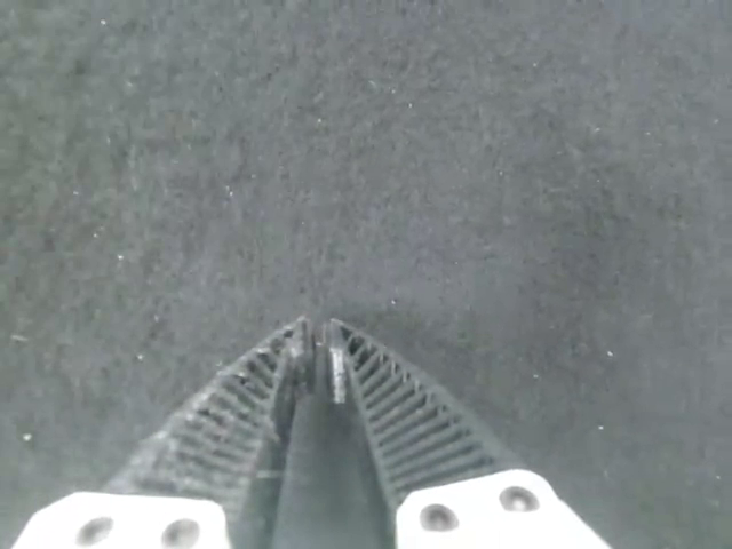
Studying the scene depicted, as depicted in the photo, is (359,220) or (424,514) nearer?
(424,514)

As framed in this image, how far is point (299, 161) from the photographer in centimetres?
15.1

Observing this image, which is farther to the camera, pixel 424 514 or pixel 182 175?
pixel 182 175

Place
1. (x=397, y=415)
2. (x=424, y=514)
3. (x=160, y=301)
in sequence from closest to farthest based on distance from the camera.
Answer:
(x=424, y=514), (x=397, y=415), (x=160, y=301)

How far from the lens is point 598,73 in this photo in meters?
0.17

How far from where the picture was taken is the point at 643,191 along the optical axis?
0.17 m

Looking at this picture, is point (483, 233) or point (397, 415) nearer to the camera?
point (397, 415)

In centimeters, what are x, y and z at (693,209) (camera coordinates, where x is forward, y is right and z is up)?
(17.1, 11.0, 2.0)

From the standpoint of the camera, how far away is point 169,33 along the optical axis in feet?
0.49

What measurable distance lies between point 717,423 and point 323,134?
15.1 centimetres

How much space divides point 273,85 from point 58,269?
7.8cm

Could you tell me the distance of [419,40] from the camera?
16.2cm

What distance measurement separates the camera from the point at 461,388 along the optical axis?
0.15m

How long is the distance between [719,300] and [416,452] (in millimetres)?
133

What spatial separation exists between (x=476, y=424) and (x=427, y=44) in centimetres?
12.0

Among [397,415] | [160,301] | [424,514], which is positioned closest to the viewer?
[424,514]

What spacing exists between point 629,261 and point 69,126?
0.17 metres

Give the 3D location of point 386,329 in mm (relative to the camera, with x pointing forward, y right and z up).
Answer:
(148, 8, -17)

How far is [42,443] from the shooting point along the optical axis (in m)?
0.13

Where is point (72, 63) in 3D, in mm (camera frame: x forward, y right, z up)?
(144, -79, 57)

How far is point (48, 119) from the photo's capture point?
0.462 ft

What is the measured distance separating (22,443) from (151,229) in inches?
2.45

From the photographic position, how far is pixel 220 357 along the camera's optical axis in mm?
140
